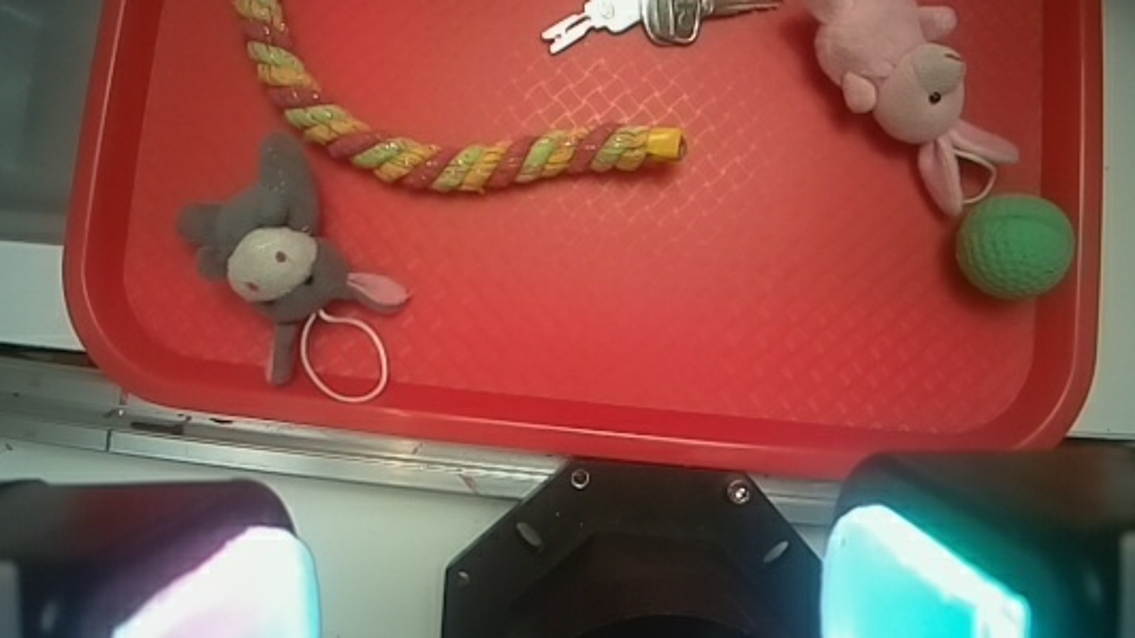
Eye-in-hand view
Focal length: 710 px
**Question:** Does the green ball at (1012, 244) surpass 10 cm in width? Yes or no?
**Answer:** no

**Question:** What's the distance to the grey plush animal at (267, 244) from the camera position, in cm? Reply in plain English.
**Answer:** The grey plush animal at (267, 244) is at a depth of 24.7 cm.

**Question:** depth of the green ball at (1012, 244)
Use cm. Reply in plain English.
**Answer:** In camera coordinates, the green ball at (1012, 244) has a depth of 26.3 cm.

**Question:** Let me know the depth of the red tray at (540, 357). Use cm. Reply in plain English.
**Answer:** Seen from the camera, the red tray at (540, 357) lies at a depth of 28.4 cm.

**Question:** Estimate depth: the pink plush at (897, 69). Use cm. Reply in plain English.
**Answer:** The pink plush at (897, 69) lies at roughly 26.4 cm from the camera.

